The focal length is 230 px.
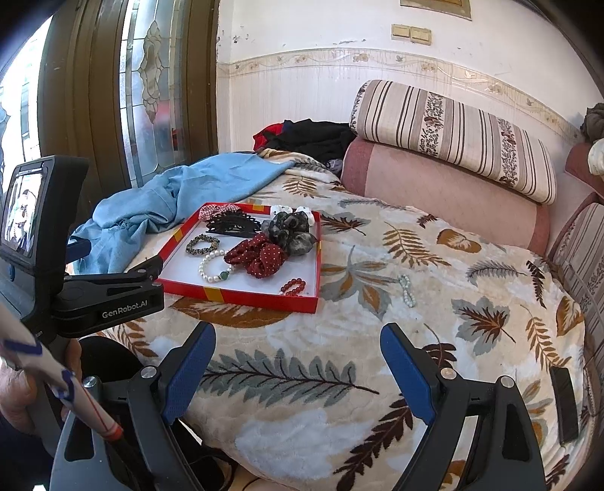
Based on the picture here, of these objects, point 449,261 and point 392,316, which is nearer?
point 392,316

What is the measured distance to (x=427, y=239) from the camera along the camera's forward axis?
489mm

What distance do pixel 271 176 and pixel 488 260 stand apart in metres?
0.671

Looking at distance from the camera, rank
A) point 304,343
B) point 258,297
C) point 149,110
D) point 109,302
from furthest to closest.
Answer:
point 149,110
point 258,297
point 304,343
point 109,302

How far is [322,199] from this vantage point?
0.638 meters

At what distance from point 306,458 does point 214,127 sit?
1.490 meters

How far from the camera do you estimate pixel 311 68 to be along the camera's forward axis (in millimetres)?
820

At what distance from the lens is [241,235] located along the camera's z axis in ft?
1.408

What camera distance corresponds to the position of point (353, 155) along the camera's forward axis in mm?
733

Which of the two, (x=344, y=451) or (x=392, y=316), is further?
(x=392, y=316)

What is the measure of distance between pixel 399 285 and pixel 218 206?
0.395 metres

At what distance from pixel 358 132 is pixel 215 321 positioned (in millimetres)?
691

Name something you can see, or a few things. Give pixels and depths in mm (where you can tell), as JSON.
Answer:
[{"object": "red bead bracelet", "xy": [293, 286]}, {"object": "red tray", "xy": [242, 297], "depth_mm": 294}, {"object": "striped pillow", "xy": [453, 132], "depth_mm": 506}, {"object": "dark red dotted scrunchie", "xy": [259, 257], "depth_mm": 349}, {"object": "black phone", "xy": [564, 404]}, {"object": "pale bead bracelet", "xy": [407, 290]}]

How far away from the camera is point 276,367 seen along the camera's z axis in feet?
0.780

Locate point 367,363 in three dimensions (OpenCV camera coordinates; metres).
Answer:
(0.082, 0.121, 0.246)

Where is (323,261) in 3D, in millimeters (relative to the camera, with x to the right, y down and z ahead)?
(44, 2, 406)

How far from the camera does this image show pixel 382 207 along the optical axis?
62.5cm

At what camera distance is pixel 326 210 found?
57.7 centimetres
